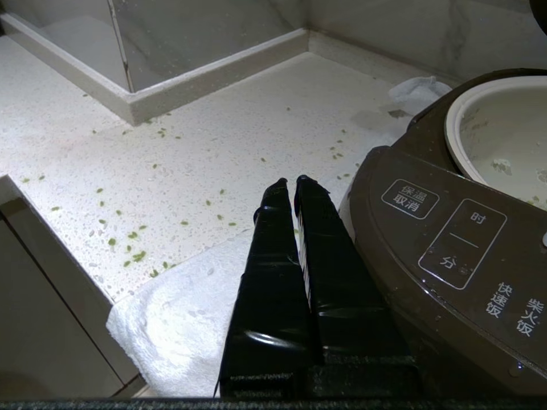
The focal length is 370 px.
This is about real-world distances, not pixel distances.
- distance between pixel (69,184) and pixel (535,74): 52.0 cm
- depth to pixel (19,233): 53.1 cm
- range pixel (19,233) to pixel (153,77): 30.3 cm
- Distance (pixel (173,94), pixel (514,125)): 45.4 cm
- depth reading for pixel (69,184): 45.3 cm
- pixel (535,74) range from camera: 34.5 cm
- d_depth(pixel (153,77), pixel (514,125)): 20.3 cm
- farther of pixel (520,181) and pixel (173,94): pixel (173,94)
